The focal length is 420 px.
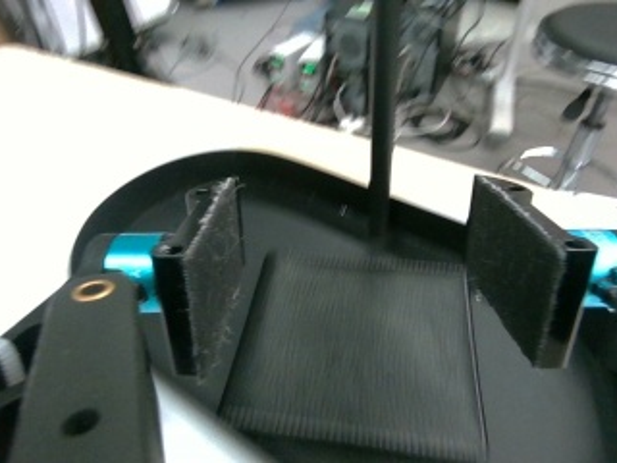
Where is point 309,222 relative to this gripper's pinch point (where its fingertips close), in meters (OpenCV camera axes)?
(-0.011, -0.012, 0.163)

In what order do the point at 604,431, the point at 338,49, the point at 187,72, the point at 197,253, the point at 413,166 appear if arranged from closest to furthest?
the point at 197,253, the point at 604,431, the point at 413,166, the point at 338,49, the point at 187,72

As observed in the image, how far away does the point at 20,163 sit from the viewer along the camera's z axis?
0.351 m

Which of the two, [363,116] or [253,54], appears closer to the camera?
[363,116]

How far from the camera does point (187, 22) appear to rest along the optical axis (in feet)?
8.104

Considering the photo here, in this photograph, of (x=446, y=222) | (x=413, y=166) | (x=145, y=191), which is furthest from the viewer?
(x=413, y=166)

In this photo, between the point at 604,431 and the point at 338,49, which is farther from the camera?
the point at 338,49

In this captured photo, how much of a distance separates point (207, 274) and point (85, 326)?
0.027 metres

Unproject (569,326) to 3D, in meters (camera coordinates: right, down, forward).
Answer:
(0.051, 0.019, 0.080)

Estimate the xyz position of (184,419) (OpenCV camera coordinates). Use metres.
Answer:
(-0.057, 0.087, 0.194)

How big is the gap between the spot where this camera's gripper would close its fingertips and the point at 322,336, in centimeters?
10.6

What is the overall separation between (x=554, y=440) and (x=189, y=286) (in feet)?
0.584

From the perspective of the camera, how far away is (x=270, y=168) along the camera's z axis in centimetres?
28.5

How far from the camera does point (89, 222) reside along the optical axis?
0.813ft

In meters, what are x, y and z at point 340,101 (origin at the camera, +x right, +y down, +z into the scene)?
(0.114, -0.459, 1.473)

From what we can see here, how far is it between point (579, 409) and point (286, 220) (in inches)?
7.37

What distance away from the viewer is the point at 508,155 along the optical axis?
4.427 ft

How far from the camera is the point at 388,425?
0.587 feet

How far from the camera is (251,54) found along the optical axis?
209.3 centimetres

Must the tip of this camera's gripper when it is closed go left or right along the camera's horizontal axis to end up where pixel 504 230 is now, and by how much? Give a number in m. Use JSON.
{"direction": "right", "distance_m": 0.033}

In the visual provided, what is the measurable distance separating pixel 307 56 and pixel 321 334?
1.609 meters

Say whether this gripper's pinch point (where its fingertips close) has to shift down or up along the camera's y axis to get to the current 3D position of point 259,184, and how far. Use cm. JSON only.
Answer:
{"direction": "up", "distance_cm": 3.9}

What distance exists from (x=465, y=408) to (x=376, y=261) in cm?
9.2

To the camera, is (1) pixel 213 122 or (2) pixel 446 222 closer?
(2) pixel 446 222

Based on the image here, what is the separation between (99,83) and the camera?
17.57 inches

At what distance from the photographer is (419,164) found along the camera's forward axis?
34.3 centimetres

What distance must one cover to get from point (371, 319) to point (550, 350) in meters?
0.135
